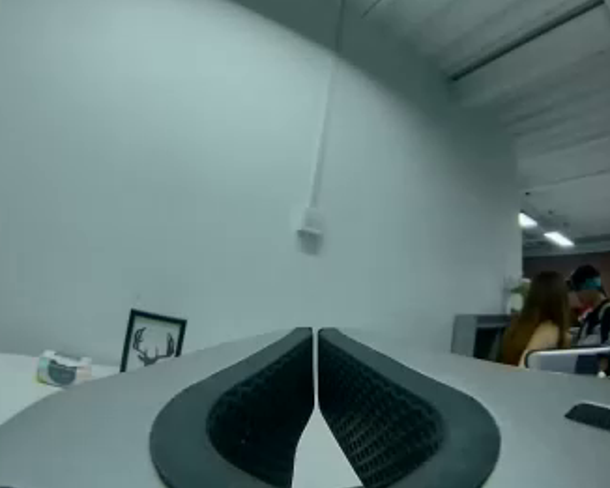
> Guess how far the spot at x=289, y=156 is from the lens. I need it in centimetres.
~104 centimetres
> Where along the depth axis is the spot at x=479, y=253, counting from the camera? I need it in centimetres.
~163 centimetres
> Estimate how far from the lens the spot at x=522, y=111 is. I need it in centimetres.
~169 centimetres
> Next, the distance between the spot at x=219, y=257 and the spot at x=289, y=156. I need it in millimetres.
~456 millimetres
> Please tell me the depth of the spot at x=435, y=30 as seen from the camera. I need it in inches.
~49 inches
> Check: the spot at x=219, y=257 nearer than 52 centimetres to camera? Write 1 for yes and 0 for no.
0
